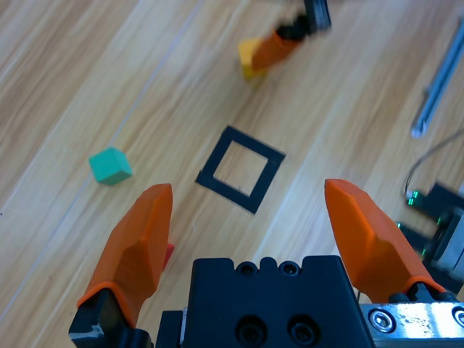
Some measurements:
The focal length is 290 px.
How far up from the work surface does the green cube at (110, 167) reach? It's 1.6 inches tall.
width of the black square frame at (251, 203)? Somewhere near 3.9 inches.
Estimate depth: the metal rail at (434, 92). 16.2 inches or so.
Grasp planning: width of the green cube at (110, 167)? About 2.1 inches.
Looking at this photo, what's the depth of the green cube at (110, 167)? It's about 16.0 inches away.
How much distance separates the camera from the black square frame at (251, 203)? It's 16.5 inches away.
